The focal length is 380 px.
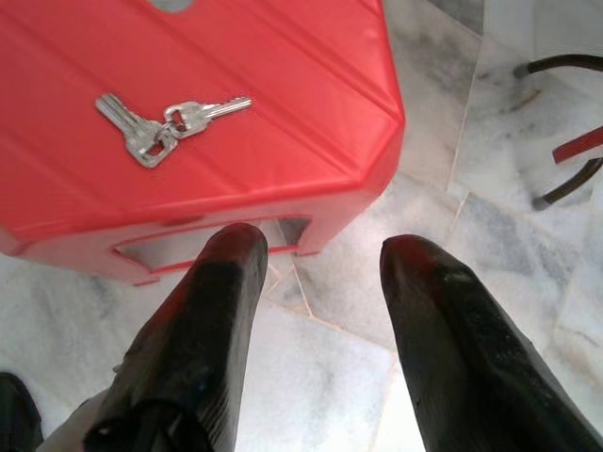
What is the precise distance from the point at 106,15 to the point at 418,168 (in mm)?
610

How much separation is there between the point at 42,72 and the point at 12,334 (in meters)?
0.545

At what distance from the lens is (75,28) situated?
0.211 metres

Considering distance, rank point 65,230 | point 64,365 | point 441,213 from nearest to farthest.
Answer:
point 65,230
point 64,365
point 441,213

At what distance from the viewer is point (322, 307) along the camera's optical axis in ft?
2.175

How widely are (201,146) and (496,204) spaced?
27.30 inches

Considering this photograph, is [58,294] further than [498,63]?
No

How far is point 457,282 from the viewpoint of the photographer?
70 millimetres

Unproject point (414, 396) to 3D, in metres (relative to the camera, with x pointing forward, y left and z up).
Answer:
(0.078, -0.023, -0.036)

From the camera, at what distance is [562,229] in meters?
0.770

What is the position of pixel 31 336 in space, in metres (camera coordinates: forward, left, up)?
(0.584, 0.417, -0.178)

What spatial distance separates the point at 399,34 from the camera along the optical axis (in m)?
0.749

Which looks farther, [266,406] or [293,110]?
[266,406]

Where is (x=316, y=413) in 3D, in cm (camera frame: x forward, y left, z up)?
(64.2, -2.5, -32.8)

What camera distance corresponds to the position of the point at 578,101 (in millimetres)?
821

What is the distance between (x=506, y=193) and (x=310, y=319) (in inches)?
18.32

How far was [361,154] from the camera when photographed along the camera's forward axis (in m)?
0.229

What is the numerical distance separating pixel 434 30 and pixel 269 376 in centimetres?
73.6

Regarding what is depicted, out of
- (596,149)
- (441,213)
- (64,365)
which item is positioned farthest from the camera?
(441,213)

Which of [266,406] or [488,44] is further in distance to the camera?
[488,44]

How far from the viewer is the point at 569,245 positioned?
76.8 cm

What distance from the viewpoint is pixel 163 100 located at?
0.701ft

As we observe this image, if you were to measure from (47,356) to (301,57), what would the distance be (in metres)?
0.614
